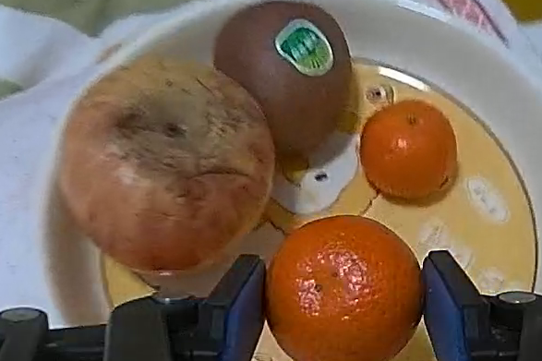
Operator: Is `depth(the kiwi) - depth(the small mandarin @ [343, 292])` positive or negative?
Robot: positive
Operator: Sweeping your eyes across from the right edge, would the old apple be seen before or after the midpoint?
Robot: after
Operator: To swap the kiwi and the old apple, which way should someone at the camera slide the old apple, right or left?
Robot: right
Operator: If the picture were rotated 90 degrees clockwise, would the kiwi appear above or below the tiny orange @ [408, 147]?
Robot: above
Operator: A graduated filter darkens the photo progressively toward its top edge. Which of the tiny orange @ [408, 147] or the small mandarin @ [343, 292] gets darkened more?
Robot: the tiny orange
